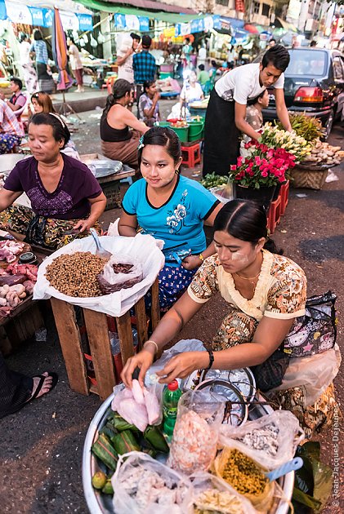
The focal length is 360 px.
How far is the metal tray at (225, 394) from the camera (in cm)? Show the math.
Opposite edges: (206, 380), (243, 423)
Actual size ≈ 26.2 cm
Size in the image = √((243 - 206)² + (423 - 380)²) = 57 px
Distance = focal length × actual size / size in the image = 360 × 26.2 / 57 = 165.5 cm
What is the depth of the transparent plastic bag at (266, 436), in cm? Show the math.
Opposite edges: (219, 437), (304, 437)
Actual size ≈ 33.5 cm
Size in the image = 304 - 219 = 85 px
Distance = focal length × actual size / size in the image = 360 × 33.5 / 85 = 141.9 cm
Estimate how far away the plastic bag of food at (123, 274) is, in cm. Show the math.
Opposite edges: (97, 276), (143, 276)
Actual size ≈ 26.2 cm
Size in the image = 143 - 97 = 46 px
Distance = focal length × actual size / size in the image = 360 × 26.2 / 46 = 205.0 cm
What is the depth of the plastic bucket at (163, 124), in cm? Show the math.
Opposite edges: (154, 124), (171, 124)
Actual size ≈ 32.3 cm
Size in the image = 171 - 154 = 17 px
Distance = focal length × actual size / size in the image = 360 × 32.3 / 17 = 684.0 cm
